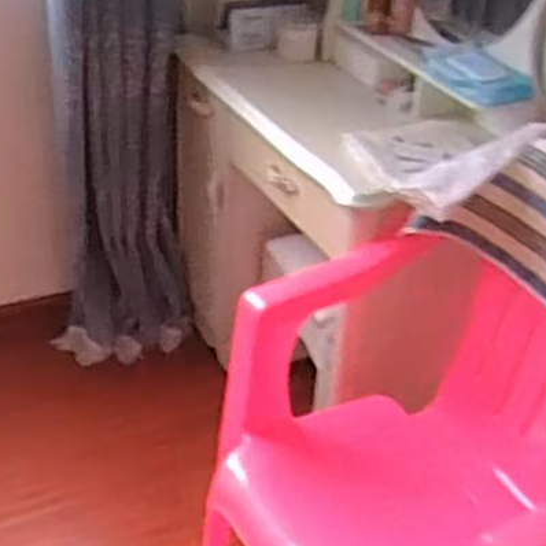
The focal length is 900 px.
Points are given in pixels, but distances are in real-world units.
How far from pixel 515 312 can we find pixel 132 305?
103.4 cm

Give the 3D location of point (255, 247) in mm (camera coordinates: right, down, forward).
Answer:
(-36, -54, 1901)

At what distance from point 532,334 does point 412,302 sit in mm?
221

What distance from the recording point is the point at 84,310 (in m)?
2.106

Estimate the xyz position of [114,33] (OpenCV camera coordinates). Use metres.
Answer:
(-0.302, -0.457, 1.721)

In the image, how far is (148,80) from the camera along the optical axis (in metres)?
1.821

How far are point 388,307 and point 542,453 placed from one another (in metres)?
0.345

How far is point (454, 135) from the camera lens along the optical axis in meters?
1.539

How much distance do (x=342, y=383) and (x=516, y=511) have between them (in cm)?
37.5

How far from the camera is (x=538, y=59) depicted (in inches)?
57.15

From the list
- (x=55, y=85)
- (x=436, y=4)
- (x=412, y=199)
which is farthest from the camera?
(x=436, y=4)

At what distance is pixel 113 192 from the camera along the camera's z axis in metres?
1.934

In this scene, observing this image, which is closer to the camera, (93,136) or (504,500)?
(504,500)

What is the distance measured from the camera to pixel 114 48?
1742 mm

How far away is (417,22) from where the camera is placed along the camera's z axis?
1.658 metres

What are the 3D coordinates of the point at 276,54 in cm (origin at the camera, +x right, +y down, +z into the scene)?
(0.7, -44.1, 180.4)

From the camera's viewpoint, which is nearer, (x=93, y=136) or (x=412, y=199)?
(x=412, y=199)

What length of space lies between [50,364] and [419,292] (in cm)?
106.0

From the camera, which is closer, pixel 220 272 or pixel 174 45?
pixel 174 45

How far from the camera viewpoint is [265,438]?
142.5 centimetres

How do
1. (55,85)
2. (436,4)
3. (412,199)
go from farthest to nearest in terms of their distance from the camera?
(436,4) → (55,85) → (412,199)

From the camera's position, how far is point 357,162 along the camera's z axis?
4.692 ft

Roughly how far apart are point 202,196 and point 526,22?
2.607ft
